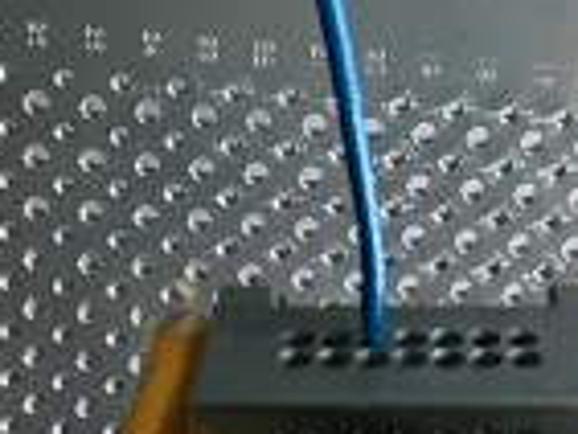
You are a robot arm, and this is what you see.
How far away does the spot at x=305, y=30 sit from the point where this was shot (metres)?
0.435 metres.
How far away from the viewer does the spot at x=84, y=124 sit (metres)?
0.452 metres.
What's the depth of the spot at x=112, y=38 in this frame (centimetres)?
44.1 centimetres.
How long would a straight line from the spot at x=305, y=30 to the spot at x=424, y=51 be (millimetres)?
43 millimetres.
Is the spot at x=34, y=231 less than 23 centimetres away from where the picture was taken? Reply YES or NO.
NO.
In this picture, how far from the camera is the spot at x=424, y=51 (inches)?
17.1 inches.
